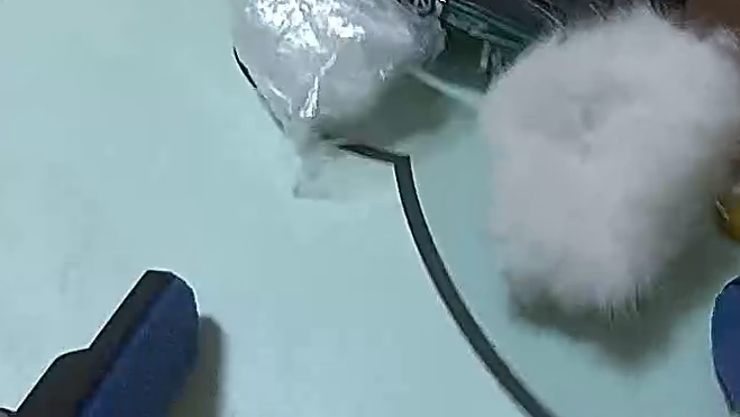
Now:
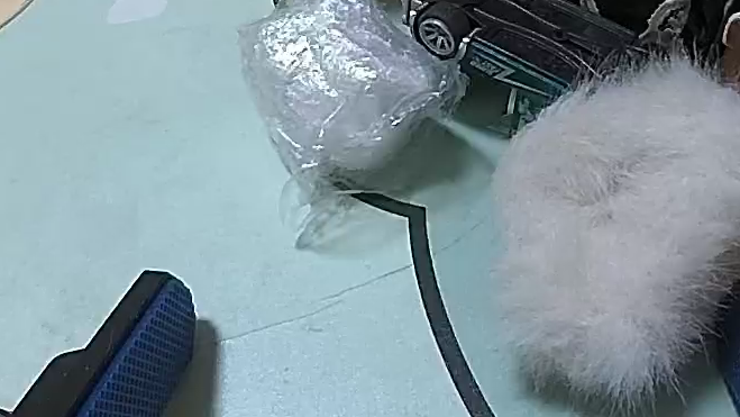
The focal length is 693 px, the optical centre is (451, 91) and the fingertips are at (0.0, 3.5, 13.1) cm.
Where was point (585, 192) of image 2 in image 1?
[562, 129]
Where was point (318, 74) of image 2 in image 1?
[308, 32]
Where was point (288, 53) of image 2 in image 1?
[277, 14]
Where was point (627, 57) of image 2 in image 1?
[592, 9]
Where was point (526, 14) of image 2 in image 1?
out of view
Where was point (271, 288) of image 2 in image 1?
[268, 236]
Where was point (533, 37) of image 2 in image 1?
out of view
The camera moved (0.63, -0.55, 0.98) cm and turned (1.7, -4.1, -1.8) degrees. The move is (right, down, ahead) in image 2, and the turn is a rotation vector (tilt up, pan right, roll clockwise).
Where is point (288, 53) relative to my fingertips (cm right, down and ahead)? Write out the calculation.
In image 1: (277, 14)
Lens distortion: small
With the camera's turn undone = (277, 14) rotated by (-1.7, 4.1, 1.8) degrees = (331, 31)
Disparity in x = 331 - 288 = 43 px
Pixels from centre = 331 - 451 = -120 px
Depth = (focal length * move right - pixels from centre * move ahead) / disparity = (693 * 0.63 - (-120) * 0.98) / 43 = (436.59 - (-117.6)) / 43 = 554.19 / 43 = 12.9 cm
Right of the camera = (x - centre x) * depth / focal length = (288 - 451) * 12.9 / 693 = -3.0 cm
Down from the camera = (y - centre y) * depth / focal length = (53 - 91) * 12.9 / 693 = -0.7 cm
Offset = (right, down, depth) - fingertips = (-3.0, -0.7, 12.9) - (0.0, 3.5, 13.1) = (-3.0, -4.2, -0.2) cm
Would closing now pinch that exact spot? no
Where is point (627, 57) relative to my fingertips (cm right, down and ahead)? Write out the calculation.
In image 1: (592, 9)
Lens distortion: small
With the camera's turn undone = (592, 9) rotated by (-1.7, 4.1, 1.8) degrees = (646, 34)
Disparity in y = 34 - 57 = -23 px
Pixels from centre = 34 - 91 = -57 px
Depth = (focal length * move down - pixels from centre * move ahead) / disparity = (693 * (-0.55) - (-57) * 0.98) / (-23) = (-381.15 - (-55.86)) / (-23) = -325.29 / (-23) = 14.1 cm
Right of the camera = (x - centre x) * depth / focal length = (627 - 451) * 14.1 / 693 = 3.6 cm
Down from the camera = (y - centre y) * depth / focal length = (57 - 91) * 14.1 / 693 = -0.7 cm
Offset = (right, down, depth) - fingertips = (3.6, -0.7, 14.1) - (0.0, 3.5, 13.1) = (3.6, -4.2, 1.0) cm
Would closing now pinch that exact spot? no
